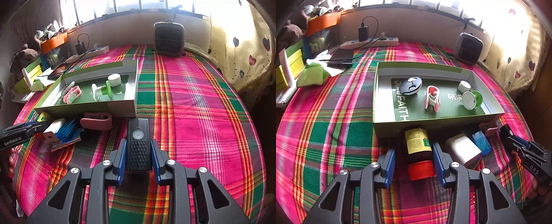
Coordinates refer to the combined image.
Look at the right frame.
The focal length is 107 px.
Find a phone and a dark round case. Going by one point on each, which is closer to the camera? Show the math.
Phone: at (340, 57), depth ≈ 21.9 cm
Dark round case: at (411, 85), depth ≈ 17.1 cm
Depths: 17.1 < 21.9
Answer: dark round case
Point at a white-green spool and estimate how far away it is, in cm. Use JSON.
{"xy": [472, 100], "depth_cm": 17.0}
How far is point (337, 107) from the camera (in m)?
0.145
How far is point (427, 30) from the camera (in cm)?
41.3
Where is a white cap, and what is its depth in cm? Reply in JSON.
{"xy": [464, 86], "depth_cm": 20.3}
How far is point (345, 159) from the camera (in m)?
0.104
